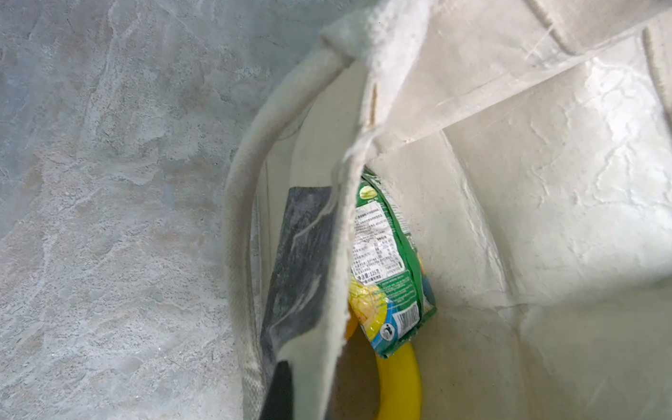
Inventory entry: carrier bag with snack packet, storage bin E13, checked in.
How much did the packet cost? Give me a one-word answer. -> Unknown
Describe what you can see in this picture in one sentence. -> An open off-white bag with a pale handle lies on a mottled grey surface, with a green packet and a curved yellow object inside it.
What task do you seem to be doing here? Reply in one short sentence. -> I seem to be reaching into a pale bag to handle the items inside it.
Based on this photo, what's the distance between the green packet seen at [384, 255] and the yellow banana seen at [399, 398], in cm? -> About 11.7 cm.
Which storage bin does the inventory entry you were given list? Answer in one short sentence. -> The entry lists storage bin E13.
